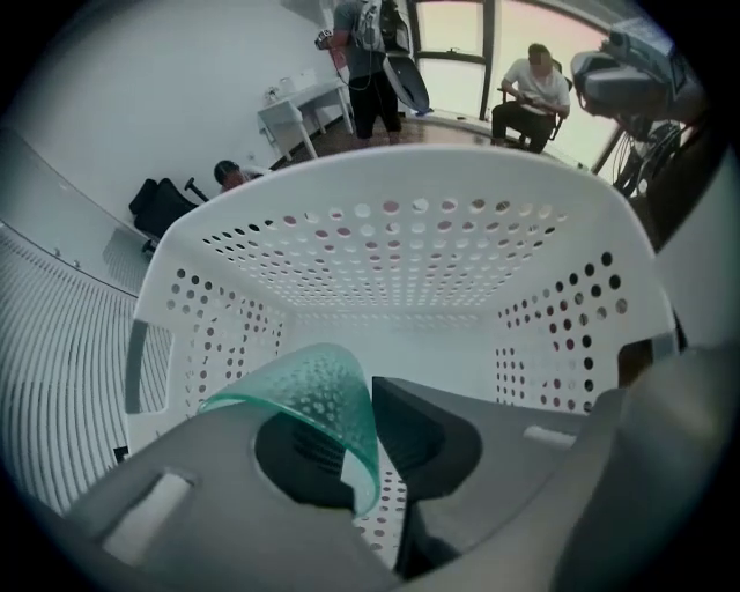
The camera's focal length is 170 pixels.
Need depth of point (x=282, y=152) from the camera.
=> Depth: 178.1 cm.
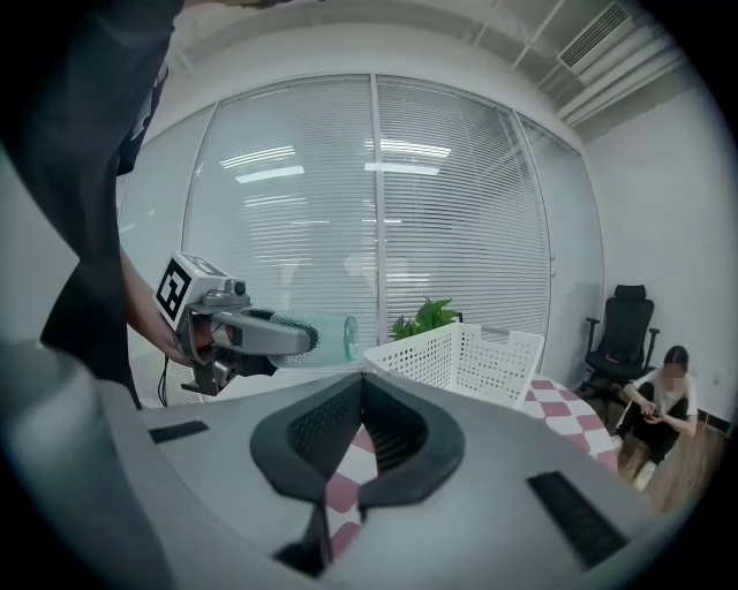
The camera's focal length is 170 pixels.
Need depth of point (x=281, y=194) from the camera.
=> Depth: 72.1 cm.
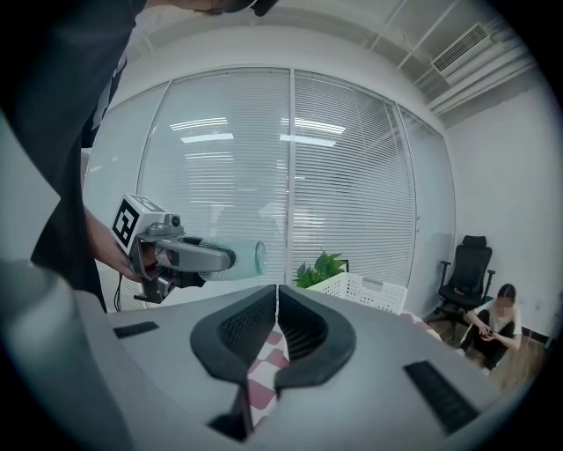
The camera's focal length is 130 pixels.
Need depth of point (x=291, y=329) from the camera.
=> Depth: 8.1 cm.
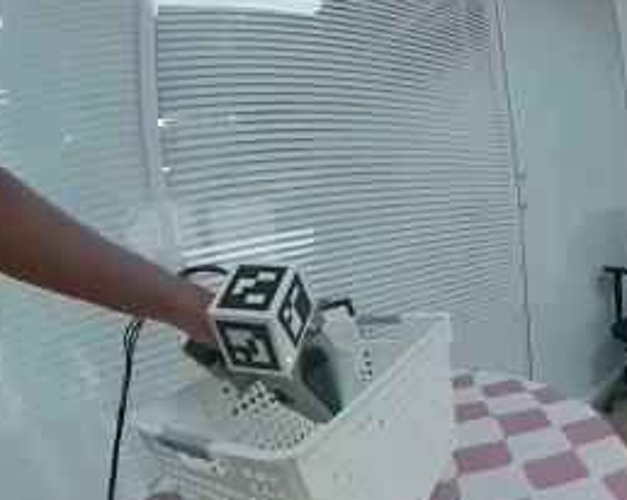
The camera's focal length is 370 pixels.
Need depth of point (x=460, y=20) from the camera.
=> Depth: 113.0 cm.
